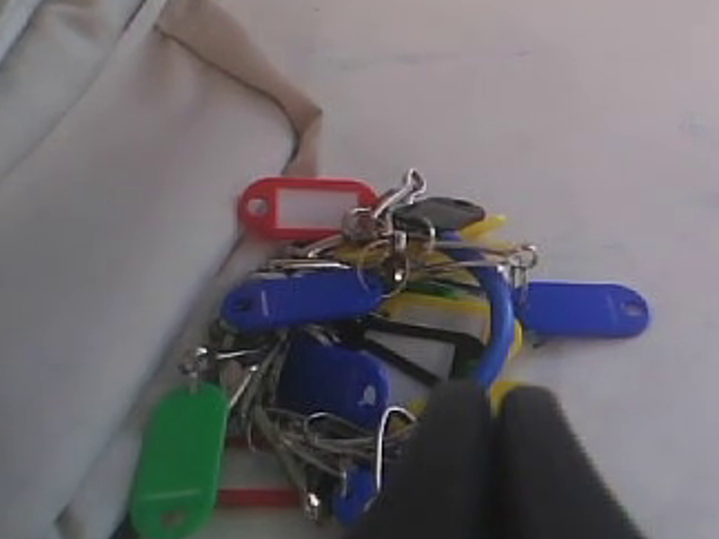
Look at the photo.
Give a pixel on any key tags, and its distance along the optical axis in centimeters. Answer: x=353, y=336, 35cm
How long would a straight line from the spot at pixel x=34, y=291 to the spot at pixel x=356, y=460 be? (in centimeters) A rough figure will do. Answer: 10cm
